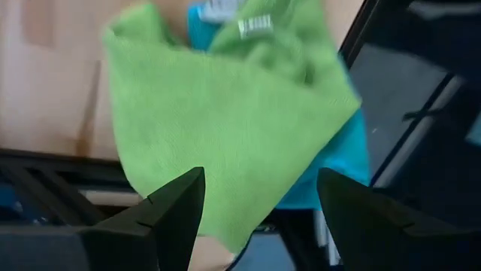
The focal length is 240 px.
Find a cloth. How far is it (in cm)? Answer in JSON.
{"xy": [343, 156], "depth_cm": 19.3}
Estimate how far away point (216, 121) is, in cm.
14.8
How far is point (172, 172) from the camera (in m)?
0.153
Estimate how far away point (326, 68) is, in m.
0.179
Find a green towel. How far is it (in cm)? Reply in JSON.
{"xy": [236, 110], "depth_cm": 14.7}
